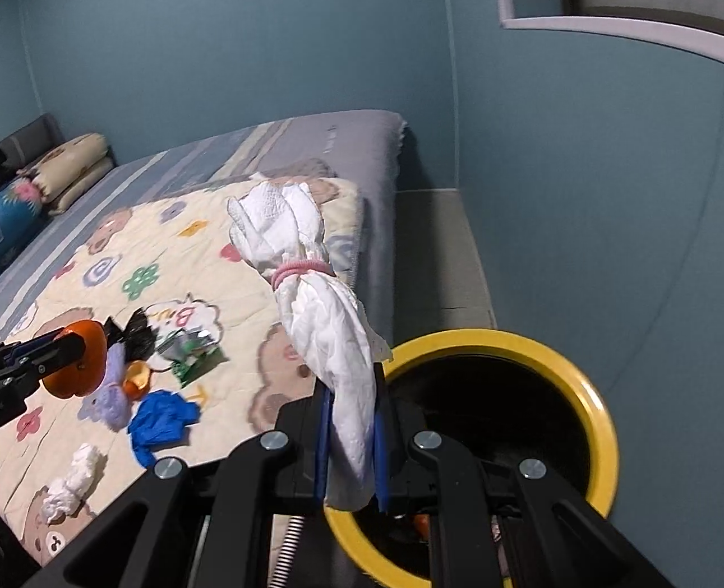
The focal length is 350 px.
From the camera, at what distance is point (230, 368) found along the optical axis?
1.300 feet

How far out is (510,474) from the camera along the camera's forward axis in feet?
0.232

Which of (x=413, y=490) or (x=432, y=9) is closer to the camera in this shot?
(x=413, y=490)

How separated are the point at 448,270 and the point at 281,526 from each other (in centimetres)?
115.0

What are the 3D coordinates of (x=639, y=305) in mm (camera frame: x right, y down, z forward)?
(326, 16, 307)

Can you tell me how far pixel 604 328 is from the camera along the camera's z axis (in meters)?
0.392

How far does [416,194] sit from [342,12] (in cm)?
102.2

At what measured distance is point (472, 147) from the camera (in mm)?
1250

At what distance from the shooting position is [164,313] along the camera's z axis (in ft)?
1.635

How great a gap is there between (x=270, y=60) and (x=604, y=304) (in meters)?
1.692

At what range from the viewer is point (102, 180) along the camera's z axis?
5.098 ft

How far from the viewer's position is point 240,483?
6.3cm

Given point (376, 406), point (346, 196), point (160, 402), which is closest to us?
point (376, 406)

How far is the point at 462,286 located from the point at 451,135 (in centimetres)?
84.8

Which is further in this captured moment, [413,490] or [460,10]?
[460,10]

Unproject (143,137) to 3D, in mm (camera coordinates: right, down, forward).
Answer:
(-1326, -951, 1632)

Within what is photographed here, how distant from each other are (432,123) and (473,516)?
175.1cm

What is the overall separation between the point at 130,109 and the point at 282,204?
218.8 cm

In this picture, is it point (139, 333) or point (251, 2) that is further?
point (251, 2)

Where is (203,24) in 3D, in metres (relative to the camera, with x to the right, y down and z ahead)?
(-0.788, -1.358, 1.194)

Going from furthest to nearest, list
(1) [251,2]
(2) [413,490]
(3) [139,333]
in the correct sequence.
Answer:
(1) [251,2] → (3) [139,333] → (2) [413,490]

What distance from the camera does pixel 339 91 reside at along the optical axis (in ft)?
4.796

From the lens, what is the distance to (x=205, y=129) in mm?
1617
